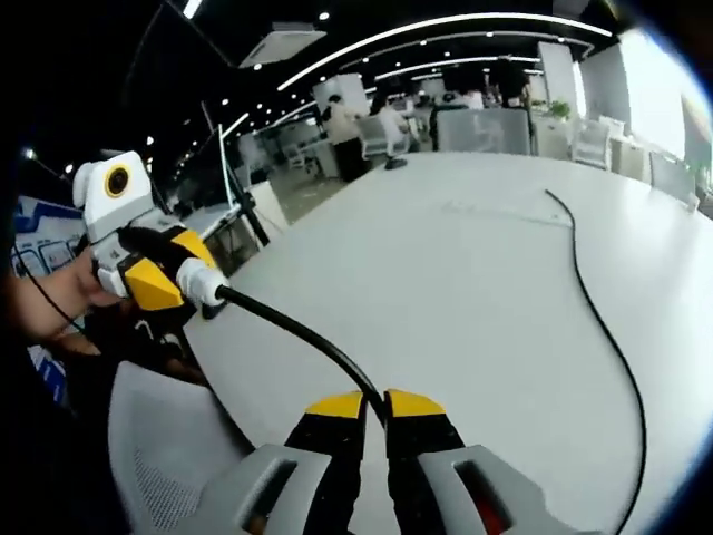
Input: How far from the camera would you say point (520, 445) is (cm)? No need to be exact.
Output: Roughly 14 cm from the viewpoint.
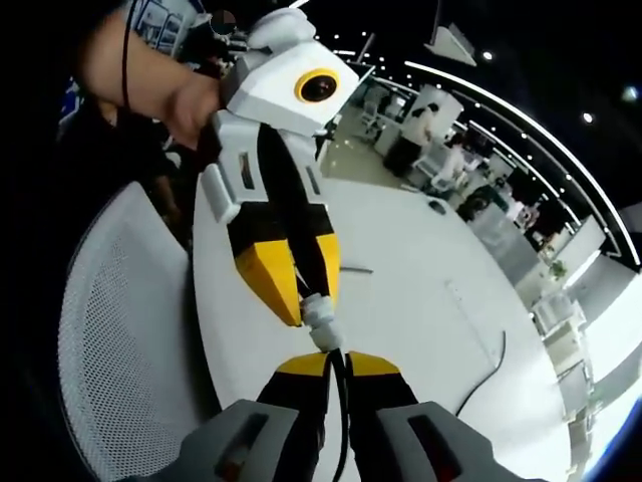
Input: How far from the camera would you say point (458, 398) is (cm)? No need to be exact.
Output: Roughly 29 cm from the viewpoint.
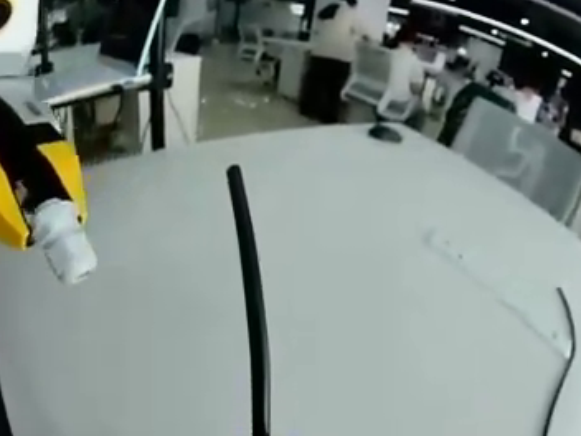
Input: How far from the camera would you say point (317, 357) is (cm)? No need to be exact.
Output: Roughly 31 cm from the viewpoint.
